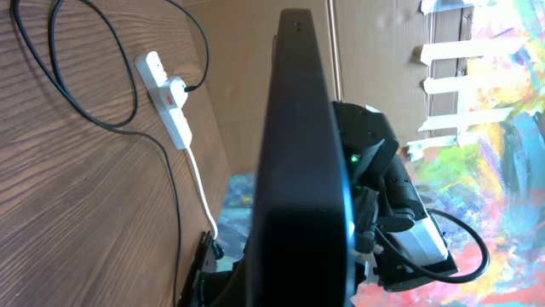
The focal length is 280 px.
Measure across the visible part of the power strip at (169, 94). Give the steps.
True span ≈ 19.8 cm
Edges: (149, 53), (191, 138)
Span in the image = sqrt((191 - 149)^2 + (138 - 53)^2) = 95 px
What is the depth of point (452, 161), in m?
1.096
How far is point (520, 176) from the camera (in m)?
1.131
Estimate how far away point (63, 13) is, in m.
0.346
